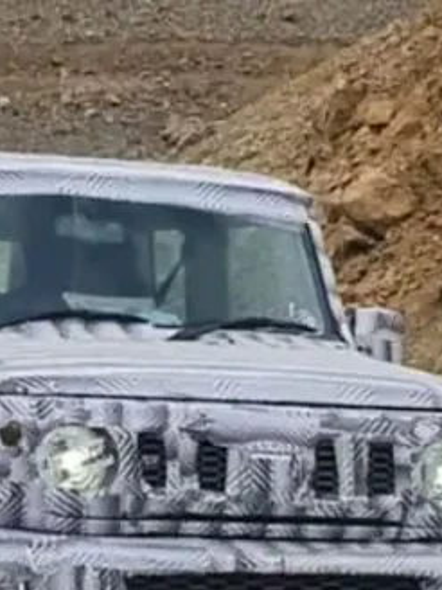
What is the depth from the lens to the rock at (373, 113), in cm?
2214.1
